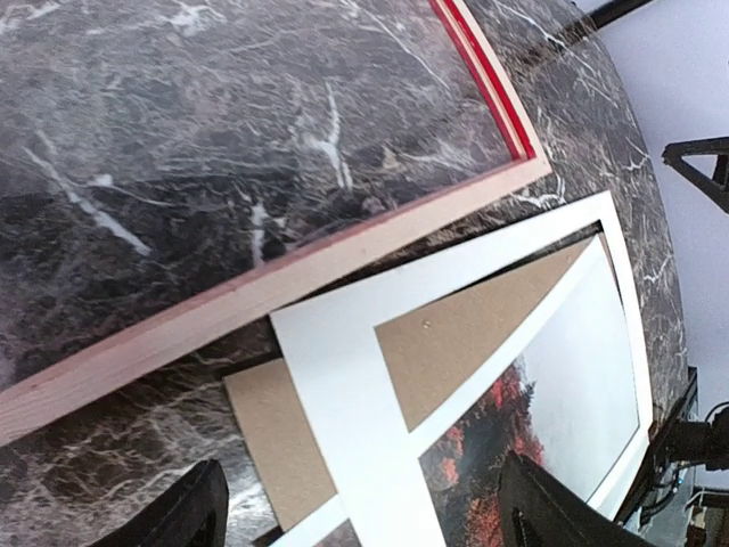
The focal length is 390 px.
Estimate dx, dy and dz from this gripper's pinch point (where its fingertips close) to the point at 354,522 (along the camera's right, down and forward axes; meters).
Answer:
(-0.003, 0.078, 0.088)

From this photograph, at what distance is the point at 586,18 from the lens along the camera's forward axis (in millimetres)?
521

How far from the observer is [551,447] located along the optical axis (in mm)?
267

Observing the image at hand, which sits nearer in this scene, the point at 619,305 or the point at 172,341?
the point at 172,341

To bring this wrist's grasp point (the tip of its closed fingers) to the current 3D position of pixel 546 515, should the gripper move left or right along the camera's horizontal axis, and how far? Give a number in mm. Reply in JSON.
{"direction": "right", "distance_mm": 42}

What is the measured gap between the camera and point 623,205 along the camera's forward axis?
413 mm

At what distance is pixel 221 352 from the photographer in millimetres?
169

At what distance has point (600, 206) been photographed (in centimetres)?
36.2

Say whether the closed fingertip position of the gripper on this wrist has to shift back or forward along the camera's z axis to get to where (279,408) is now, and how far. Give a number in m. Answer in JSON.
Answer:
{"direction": "forward", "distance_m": 0.081}

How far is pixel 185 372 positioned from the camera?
160 millimetres

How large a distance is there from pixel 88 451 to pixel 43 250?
3.58 inches

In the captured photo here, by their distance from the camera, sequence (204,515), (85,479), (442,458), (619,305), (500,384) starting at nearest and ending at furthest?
(204,515) → (85,479) → (442,458) → (500,384) → (619,305)

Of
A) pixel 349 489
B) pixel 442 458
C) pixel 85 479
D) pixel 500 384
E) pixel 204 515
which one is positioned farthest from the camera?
pixel 500 384

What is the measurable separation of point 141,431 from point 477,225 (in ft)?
0.78

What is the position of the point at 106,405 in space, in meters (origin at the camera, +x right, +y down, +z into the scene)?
(-0.108, 0.056, 0.140)

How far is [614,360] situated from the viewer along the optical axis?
1.097ft

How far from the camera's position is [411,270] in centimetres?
22.1

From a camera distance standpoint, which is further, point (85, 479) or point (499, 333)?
point (499, 333)

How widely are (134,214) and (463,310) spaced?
0.19m

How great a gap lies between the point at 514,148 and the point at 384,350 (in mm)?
203

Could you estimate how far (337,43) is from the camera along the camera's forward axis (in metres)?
0.23

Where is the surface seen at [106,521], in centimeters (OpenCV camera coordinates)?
(-11.3, 11.2, 12.8)

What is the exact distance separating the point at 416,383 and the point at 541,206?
0.648 feet

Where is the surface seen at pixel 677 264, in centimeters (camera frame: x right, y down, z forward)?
(59.9, -1.9, 55.5)

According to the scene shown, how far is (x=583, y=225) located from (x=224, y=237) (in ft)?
1.07

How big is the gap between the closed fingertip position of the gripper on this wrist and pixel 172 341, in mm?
94
